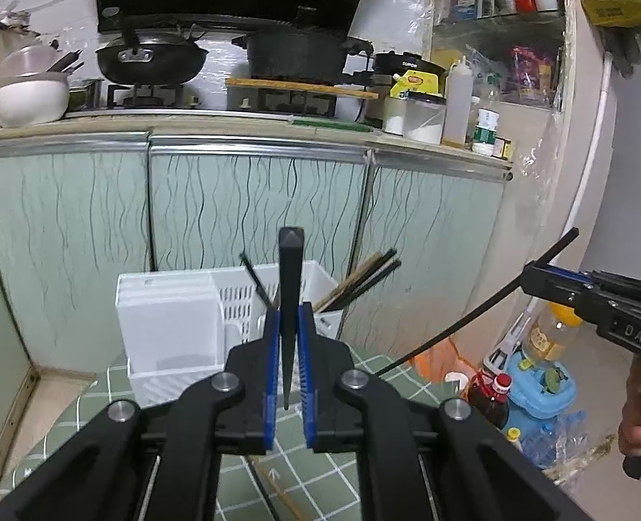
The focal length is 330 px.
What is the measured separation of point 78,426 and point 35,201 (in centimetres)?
50.2

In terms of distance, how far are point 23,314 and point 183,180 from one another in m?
0.60

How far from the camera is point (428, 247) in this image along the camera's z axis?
2.655 feet

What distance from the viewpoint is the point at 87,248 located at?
590mm

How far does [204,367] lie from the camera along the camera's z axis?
32.6 cm

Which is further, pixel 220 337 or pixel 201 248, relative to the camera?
pixel 201 248

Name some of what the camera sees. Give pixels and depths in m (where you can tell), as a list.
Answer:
- white utensil holder (172, 311): 0.298 m
- black chopstick (291, 258)

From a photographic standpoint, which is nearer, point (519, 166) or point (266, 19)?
point (519, 166)

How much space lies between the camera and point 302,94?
83.9 centimetres

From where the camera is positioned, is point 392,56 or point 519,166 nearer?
point 519,166

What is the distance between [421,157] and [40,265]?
3.014 feet

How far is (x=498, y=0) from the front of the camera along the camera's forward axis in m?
0.71

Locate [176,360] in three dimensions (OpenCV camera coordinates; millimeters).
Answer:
(-152, 110, 322)

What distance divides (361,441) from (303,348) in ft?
0.11

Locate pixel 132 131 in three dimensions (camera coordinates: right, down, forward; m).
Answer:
(-0.353, -0.242, 0.518)

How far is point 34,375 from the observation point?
0.69m

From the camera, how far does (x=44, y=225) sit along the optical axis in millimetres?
534

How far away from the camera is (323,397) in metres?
0.08
